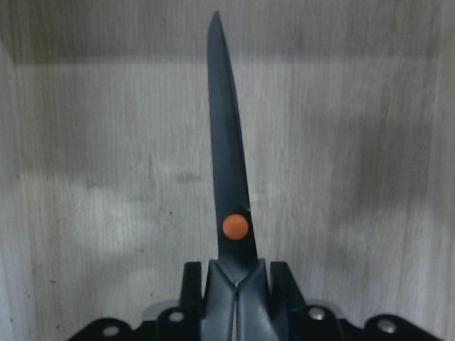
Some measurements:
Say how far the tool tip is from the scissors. Around 1.9 centimeters
